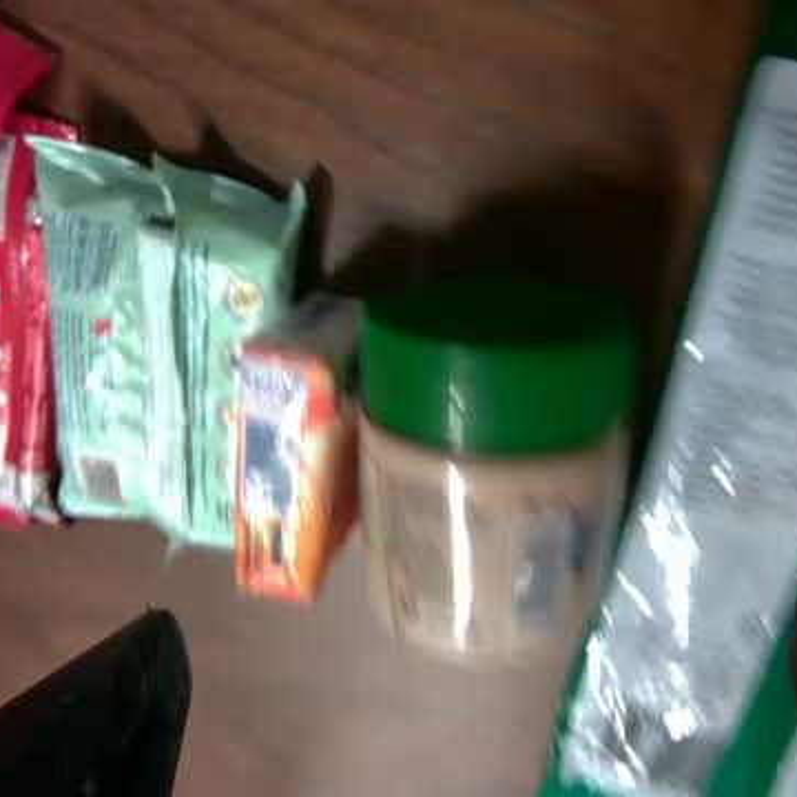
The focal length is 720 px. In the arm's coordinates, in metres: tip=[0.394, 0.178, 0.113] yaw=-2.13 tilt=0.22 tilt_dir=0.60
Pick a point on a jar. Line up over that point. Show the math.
Jar: at (499, 357)
Where the gripper would land: (530, 463)
Error right in the image: about -0.007 m
Error up in the image: about 0.024 m
Image right, in the arm's axes = (cos(yaw), sin(yaw)) = (cos(-2.13), sin(-2.13)) = (-0.531, -0.848)
Image up, in the arm's axes = (-sin(yaw), cos(yaw)) = (0.848, -0.531)
Move = error right * image right + error up * image up = -0.007 * (-0.531, -0.848) + 0.024 * (0.848, -0.531) = (0.024, -0.007) m
New position = tip + move = (0.394, 0.178) + (0.024, -0.007) = (0.418, 0.171) m
Length of the move = sqrt(0.024^2 + (-0.007)^2) = 0.025 m
Lined up before moving (within 0.02 m)? 0.025 >= 0.02, so no
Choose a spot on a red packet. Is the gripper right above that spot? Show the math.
Red packet: at (12, 273)
Where the gripper would land: (530, 463)
Error right in the image: about -0.176 m
Error up in the image: about 0.024 m
Image right, in the arm's axes = (cos(yaw), sin(yaw)) = (cos(-2.13), sin(-2.13)) = (-0.531, -0.848)
Image up, in the arm's axes = (-sin(yaw), cos(yaw)) = (0.848, -0.531)
Move = error right * image right + error up * image up = -0.176 * (-0.531, -0.848) + 0.024 * (0.848, -0.531) = (0.114, 0.137) m
New position = tip + move = (0.394, 0.178) + (0.114, 0.137) = (0.508, 0.315) m
Length of the move = sqrt(0.114^2 + 0.137^2) = 0.178 m
Lined up (within 0.02 m)? 0.178 >= 0.02, so no
